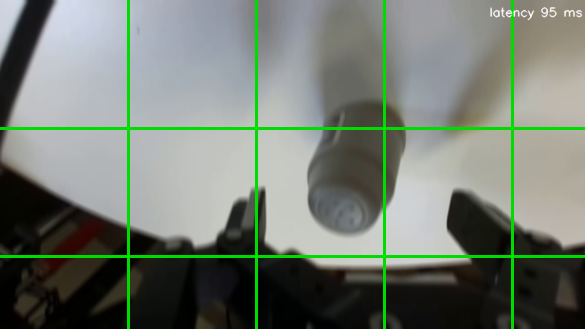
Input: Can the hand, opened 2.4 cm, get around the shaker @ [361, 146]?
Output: no
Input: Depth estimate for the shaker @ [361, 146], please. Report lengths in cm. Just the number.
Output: 14.7
